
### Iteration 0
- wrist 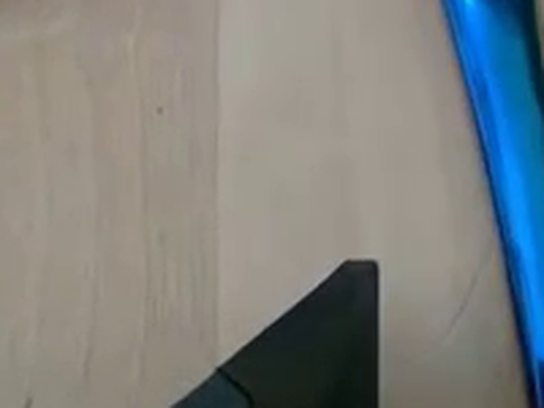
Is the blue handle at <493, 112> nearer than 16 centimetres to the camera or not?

yes

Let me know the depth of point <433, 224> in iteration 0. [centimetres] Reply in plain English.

12.1 centimetres.

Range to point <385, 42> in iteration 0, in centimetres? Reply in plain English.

That's 13.0 centimetres.


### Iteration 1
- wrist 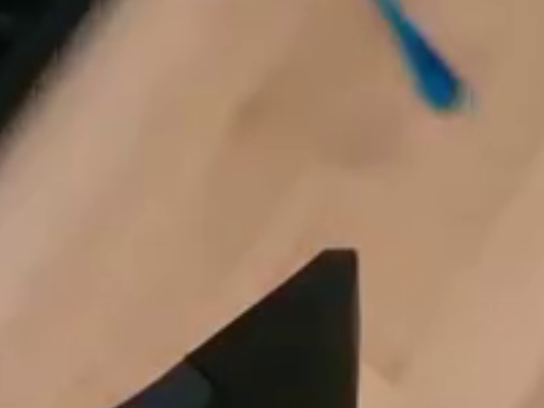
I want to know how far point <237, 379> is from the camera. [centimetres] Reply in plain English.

That's 7.4 centimetres.

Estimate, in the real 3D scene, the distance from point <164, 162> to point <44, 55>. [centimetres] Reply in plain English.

Somewhere around 10.0 centimetres.

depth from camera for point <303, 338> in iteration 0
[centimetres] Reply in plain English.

Estimated at 8.2 centimetres.

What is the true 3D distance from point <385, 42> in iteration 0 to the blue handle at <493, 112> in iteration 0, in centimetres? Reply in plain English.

I get 2.1 centimetres.


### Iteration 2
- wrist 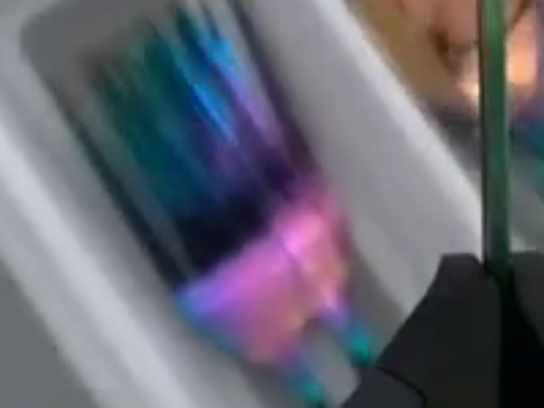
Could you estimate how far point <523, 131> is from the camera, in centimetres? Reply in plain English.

Point <523, 131> sits about 17.9 centimetres away.

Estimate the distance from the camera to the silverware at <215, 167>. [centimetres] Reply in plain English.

That's 17.0 centimetres.

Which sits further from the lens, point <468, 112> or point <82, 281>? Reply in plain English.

That's point <468, 112>.

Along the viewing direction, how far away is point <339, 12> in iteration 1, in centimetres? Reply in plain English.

Roughly 42.6 centimetres from the viewpoint.


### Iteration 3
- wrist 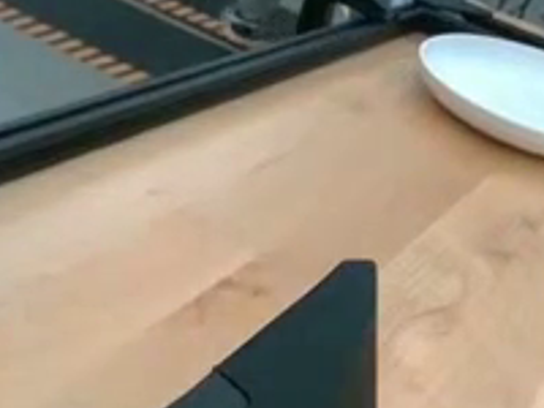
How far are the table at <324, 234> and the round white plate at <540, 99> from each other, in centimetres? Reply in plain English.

27.1 centimetres or so.

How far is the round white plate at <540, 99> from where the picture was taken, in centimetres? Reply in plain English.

The depth is 61.6 centimetres.

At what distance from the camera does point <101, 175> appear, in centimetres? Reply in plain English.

Approximately 43.0 centimetres.

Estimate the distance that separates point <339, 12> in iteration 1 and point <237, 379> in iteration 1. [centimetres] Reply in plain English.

About 37.0 centimetres, straight-line.

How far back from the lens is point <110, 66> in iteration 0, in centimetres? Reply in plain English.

Its depth is about 13.4 centimetres.

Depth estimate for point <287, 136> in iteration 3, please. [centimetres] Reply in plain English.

Around 50.4 centimetres.

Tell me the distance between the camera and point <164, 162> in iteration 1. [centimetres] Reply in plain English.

Its depth is about 44.9 centimetres.

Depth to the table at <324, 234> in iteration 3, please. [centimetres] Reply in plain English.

Roughly 42.3 centimetres.

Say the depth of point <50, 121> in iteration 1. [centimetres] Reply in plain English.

About 49.0 centimetres from the camera.

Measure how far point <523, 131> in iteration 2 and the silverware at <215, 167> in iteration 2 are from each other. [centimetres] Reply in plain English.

Looks like 6.4 centimetres.

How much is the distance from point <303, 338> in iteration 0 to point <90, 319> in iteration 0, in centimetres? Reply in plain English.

Straight line: 5.0 centimetres.

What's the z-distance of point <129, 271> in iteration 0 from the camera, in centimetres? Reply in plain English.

Depth: 12.5 centimetres.

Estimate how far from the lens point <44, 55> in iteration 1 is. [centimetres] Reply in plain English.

It's 49.3 centimetres away.

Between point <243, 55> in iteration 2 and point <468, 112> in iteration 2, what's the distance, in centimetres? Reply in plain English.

Looks like 4.7 centimetres.

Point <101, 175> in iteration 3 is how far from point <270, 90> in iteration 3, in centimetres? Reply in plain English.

Straight line: 15.5 centimetres.

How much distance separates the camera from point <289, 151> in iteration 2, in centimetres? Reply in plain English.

Approximately 17.3 centimetres.

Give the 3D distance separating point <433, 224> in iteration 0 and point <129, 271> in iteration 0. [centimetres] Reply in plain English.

approx 4.2 centimetres

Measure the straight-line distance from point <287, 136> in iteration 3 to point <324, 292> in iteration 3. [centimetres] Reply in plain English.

Roughly 41.3 centimetres.

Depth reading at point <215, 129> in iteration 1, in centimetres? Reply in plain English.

Depth: 44.0 centimetres.

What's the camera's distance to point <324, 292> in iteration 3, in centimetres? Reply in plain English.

9.3 centimetres.

